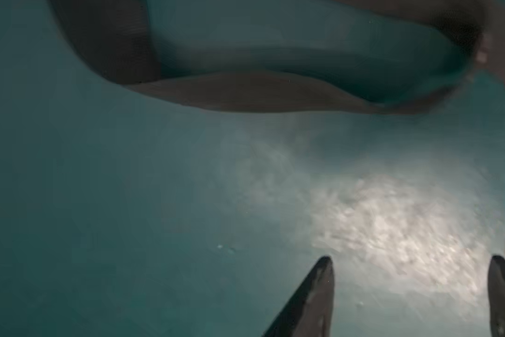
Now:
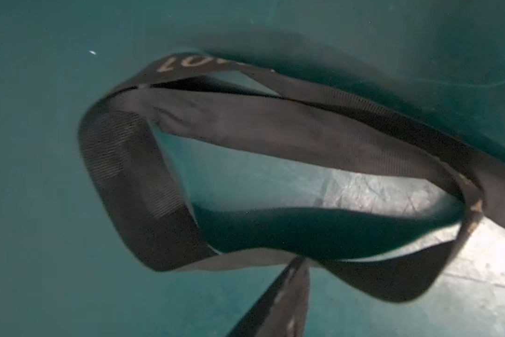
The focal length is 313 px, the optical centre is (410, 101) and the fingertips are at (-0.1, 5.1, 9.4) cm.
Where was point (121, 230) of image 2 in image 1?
[64, 26]
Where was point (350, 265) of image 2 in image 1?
[364, 100]
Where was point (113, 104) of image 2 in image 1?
out of view
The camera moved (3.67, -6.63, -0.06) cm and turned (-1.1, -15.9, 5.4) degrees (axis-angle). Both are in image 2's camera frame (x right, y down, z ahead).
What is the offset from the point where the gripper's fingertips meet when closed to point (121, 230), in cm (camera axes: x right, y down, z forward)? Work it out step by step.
In image 1: (64, 26)
Lens distortion: small
With the camera's turn undone = (64, 26) rotated by (1.1, 15.9, -5.4) degrees = (210, 59)
Parallax in y = 59 - 230 = -171 px
Pixels from centre = 59 - 101 = -42 px
Depth = (focal length * move down - pixels from centre * move ahead) / parallax = (313 * (-6.63) - (-42) * (-0.06)) / (-171) = (-2075.19 - 2.52) / (-171) = -2077.71 / (-171) = 12.2 cm
Right of the camera ~ -11.3 cm
Down from the camera ~ 4.7 cm
Offset = (right, down, depth) - fingertips = (-11.3, 4.7, 12.2) - (-0.1, 5.1, 9.4) = (-11.2, -0.4, 2.8) cm
If I closed now, would that point be between the fingertips? no
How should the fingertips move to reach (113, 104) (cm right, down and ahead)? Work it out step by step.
In image 1: out of view, so can't triangulate
Estimated depth ~ 13.2 cm
Right of the camera = (x - centre x) * depth / focal length = (113 - 410) * 13.2 / 313 = -12.5 cm
Down from the camera = (y - centre y) * depth / focal length = (104 - 101) * 13.2 / 313 = 0.1 cm
Offset = (right, down, depth) - fingertips = (-12.5, 0.1, 13.2) - (-0.1, 5.1, 9.4) = (-12.4, -5.0, 3.8) cm
If I closed now, would that point be between the fingertips? no
